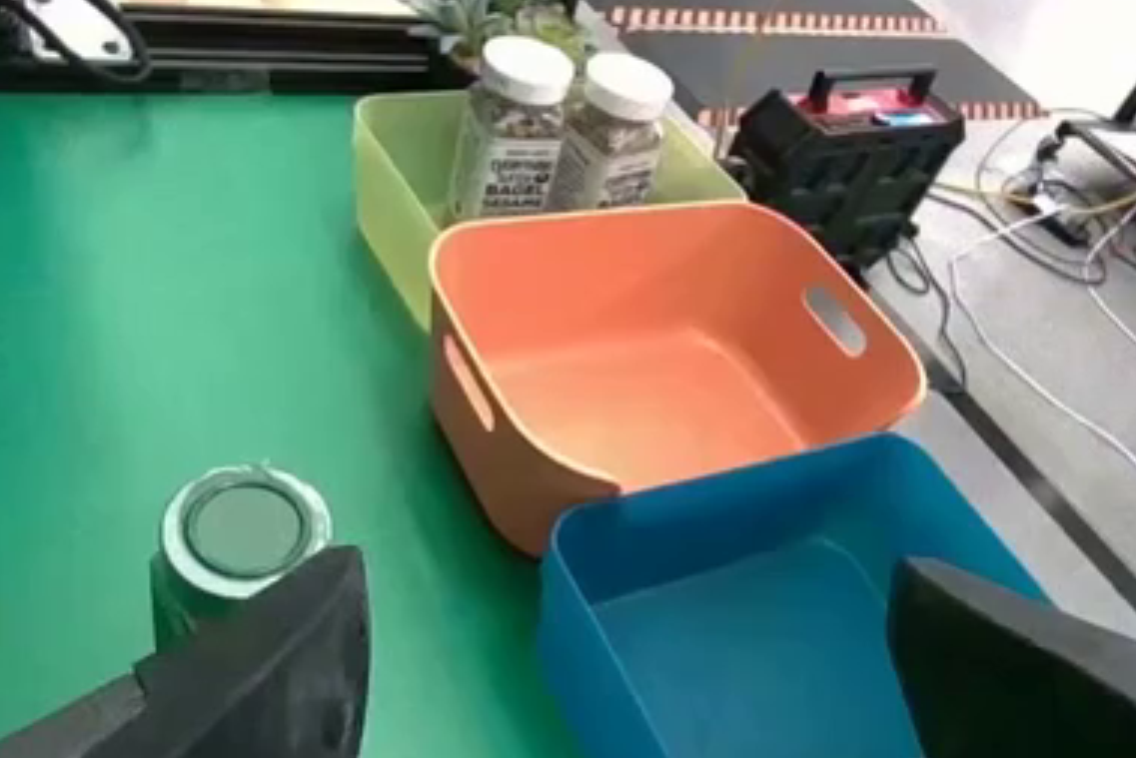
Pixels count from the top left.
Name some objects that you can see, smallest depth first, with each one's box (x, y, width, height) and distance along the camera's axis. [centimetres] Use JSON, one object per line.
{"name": "green can", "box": [150, 464, 183, 186], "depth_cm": 25.5}
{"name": "orange plastic bin", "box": [432, 204, 494, 350], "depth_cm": 49.5}
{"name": "spice jar with white lid", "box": [453, 36, 122, 186], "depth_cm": 49.8}
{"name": "spice jar with white lid", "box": [546, 54, 128, 156], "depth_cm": 49.8}
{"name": "green plastic bin", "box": [354, 90, 389, 240], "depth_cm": 51.6}
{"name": "green succulent plant", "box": [507, 3, 83, 69], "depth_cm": 58.4}

